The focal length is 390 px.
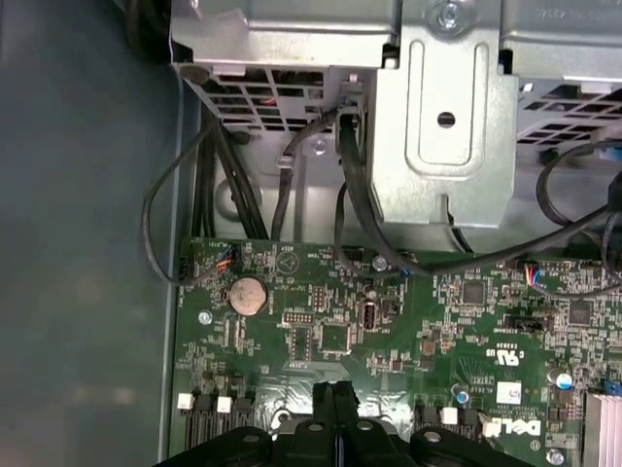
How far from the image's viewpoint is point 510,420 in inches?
8.18

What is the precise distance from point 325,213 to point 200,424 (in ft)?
0.446

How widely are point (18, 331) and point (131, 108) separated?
9.5 cm

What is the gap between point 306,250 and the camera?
21.3 cm

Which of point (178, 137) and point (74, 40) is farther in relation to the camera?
point (178, 137)

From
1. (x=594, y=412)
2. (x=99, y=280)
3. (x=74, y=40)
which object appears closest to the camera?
(x=74, y=40)

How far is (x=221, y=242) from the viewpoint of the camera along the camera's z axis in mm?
214

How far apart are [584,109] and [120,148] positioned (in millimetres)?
190

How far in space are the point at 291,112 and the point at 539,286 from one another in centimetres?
15.1

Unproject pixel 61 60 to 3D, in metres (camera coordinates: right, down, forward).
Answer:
(-0.074, -0.053, 0.113)

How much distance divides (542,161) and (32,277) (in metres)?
0.250

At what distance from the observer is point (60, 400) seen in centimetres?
12.2

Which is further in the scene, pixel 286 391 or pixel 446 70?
pixel 286 391

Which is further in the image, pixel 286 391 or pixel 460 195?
pixel 286 391

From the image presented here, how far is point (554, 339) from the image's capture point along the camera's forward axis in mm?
208

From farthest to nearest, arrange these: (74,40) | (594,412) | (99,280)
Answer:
(594,412) → (99,280) → (74,40)

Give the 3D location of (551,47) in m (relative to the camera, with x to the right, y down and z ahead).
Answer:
(0.083, -0.065, 0.131)

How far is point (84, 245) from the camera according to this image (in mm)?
129

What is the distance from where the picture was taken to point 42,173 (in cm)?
10.7

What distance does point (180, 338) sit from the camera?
214 mm

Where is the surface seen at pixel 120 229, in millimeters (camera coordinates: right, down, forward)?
(-75, -3, 153)

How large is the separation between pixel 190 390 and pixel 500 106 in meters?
0.201

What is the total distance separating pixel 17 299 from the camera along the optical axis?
100 mm
